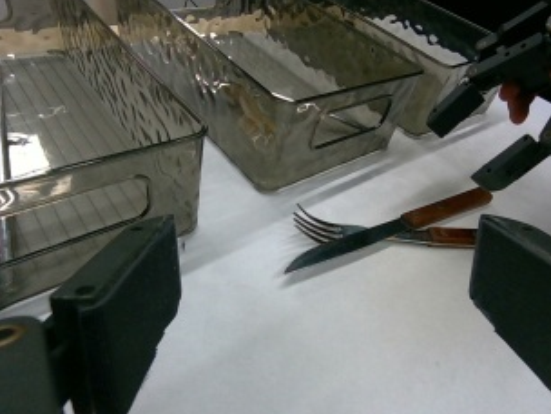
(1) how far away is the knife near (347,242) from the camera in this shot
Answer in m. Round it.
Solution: 0.26
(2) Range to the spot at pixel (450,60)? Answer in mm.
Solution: 476
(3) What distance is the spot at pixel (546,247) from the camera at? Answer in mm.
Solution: 72
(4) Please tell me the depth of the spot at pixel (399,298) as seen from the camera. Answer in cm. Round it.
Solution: 24
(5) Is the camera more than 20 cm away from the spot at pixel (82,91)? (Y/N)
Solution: Y
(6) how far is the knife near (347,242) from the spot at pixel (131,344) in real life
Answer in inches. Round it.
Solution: 8
